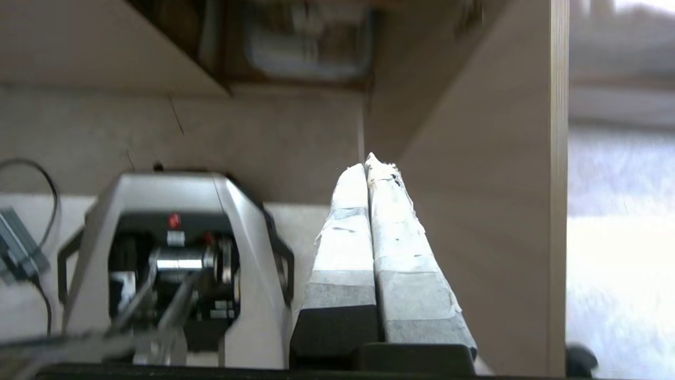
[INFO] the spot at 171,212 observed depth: 85 cm
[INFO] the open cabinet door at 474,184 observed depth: 38 cm
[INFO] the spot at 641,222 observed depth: 125 cm
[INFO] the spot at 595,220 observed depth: 123 cm
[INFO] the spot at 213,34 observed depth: 84 cm
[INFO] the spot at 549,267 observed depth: 27 cm
